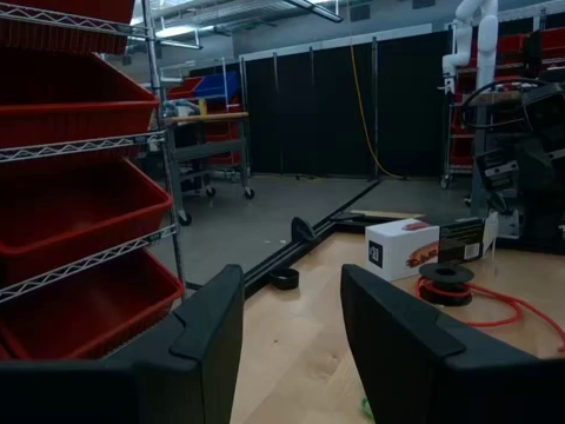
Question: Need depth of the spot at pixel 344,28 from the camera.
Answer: Roughly 179.9 in

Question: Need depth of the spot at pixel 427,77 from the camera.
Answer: Roughly 160.8 in

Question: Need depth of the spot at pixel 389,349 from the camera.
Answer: Roughly 3.1 in

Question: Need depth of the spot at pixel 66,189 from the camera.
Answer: Roughly 48.1 in

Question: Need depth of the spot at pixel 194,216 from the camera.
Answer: Roughly 144.8 in

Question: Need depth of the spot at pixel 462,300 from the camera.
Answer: Roughly 19.6 in

